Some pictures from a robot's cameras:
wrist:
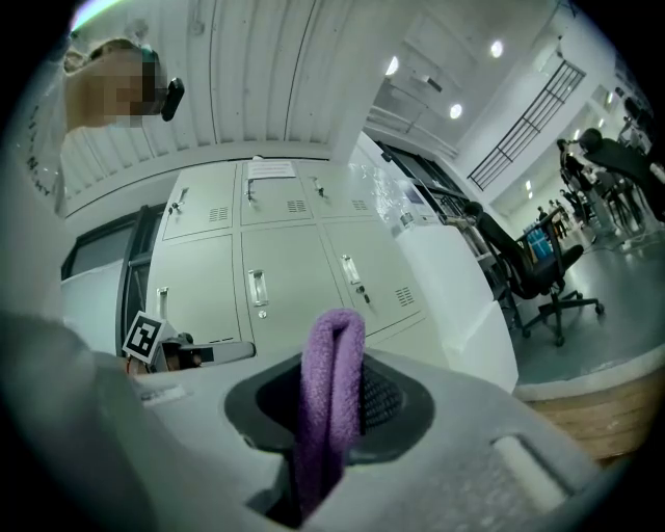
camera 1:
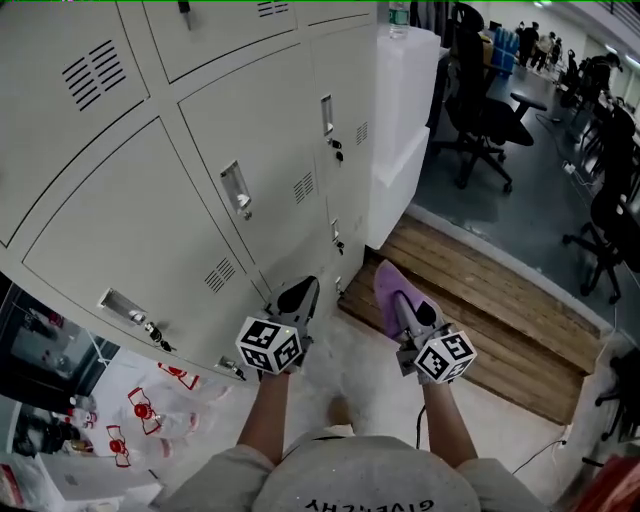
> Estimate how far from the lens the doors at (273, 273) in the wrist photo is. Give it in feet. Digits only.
1.5
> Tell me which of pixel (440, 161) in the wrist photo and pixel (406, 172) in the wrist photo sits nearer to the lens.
pixel (406, 172) in the wrist photo
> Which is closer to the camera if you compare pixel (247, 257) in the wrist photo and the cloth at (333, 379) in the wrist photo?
cloth at (333, 379) in the wrist photo
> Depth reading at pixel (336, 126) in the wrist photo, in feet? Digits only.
4.4
